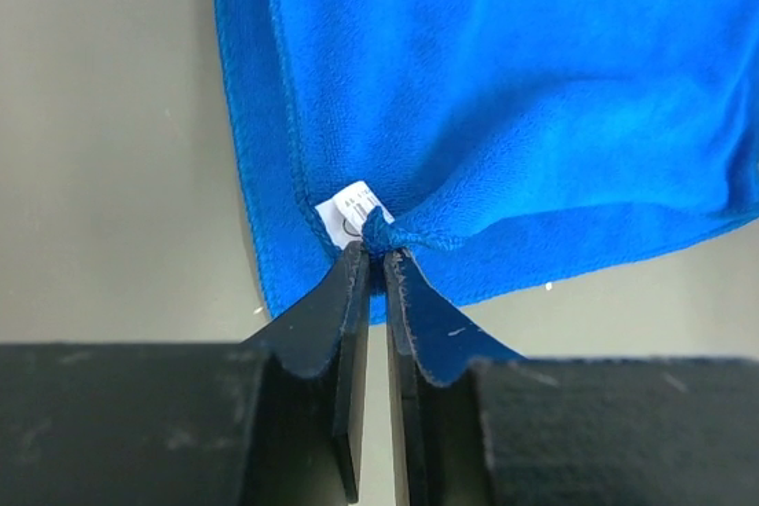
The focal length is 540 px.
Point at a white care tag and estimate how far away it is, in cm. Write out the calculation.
Position in the image: (345, 211)
Opposite edges: (326, 227), (378, 199)
Size in pixels = √((378 − 326)² + (227 − 199)²) = 59 px
Physical size ≈ 2.1 cm
Distance = focal length × physical size ÷ size in pixels = 540 × 2.1 ÷ 59 = 19.2 cm
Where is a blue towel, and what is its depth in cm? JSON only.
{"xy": [517, 43], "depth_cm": 22.5}
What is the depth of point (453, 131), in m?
0.211
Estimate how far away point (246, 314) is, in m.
0.213
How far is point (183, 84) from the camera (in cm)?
19.4
